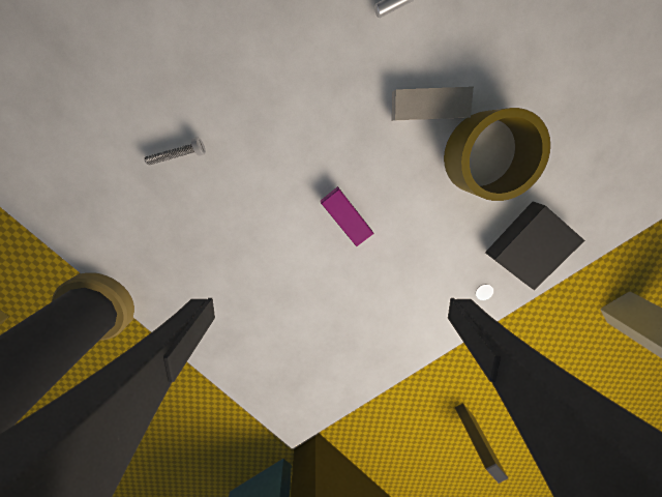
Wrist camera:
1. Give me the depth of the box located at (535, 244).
About 0.39 m.
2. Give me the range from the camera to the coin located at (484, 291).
About 0.43 m.
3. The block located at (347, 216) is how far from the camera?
About 0.37 m.
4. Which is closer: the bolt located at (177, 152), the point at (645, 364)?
The bolt located at (177, 152).
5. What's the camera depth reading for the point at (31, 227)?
About 0.38 m.
